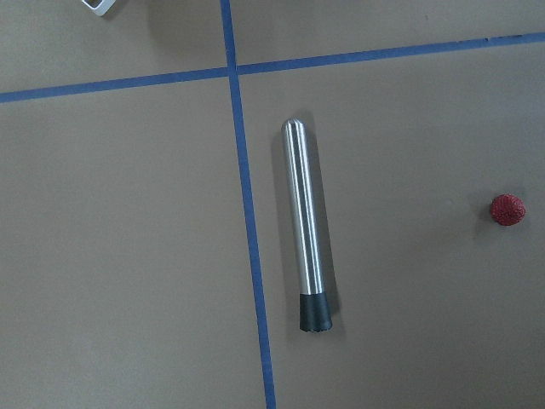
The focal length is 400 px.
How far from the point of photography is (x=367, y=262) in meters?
0.41

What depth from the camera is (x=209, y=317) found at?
0.40 metres

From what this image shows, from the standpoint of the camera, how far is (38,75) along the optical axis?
15.99 inches

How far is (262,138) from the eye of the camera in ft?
1.33

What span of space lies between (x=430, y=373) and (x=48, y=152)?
1.481 feet

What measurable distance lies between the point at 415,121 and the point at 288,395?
1.015 feet

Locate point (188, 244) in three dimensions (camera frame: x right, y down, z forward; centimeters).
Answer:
(-8.6, 3.8, 40.4)

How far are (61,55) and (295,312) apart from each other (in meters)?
0.36

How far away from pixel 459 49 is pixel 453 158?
0.370 ft

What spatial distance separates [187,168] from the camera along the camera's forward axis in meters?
0.41

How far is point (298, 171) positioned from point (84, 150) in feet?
0.72

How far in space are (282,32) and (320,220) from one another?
0.20 metres

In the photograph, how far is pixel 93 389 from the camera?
15.80 inches

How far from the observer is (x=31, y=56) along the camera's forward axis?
16.00 inches

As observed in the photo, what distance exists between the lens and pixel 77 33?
0.41 meters

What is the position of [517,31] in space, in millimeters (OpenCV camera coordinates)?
(255, -183, 410)

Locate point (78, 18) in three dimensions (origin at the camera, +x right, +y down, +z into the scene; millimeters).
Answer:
(-200, -195, 407)

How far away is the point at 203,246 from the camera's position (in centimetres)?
40.4
